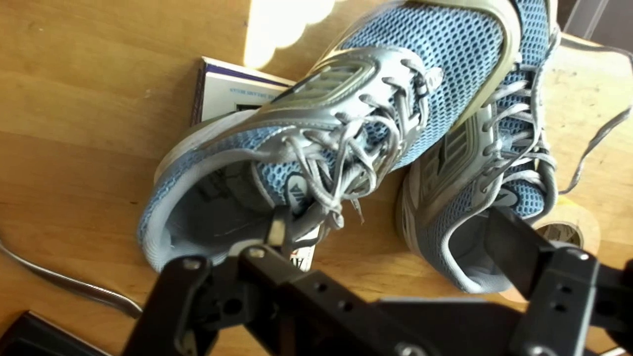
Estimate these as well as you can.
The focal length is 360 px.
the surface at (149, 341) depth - 8.0 centimeters
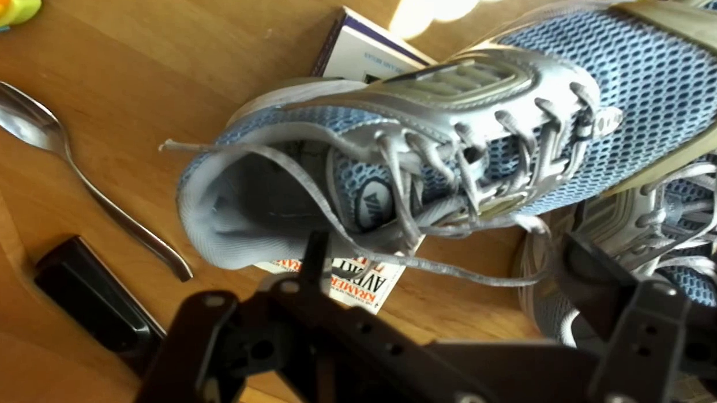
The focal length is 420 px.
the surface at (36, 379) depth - 46.2 centimeters
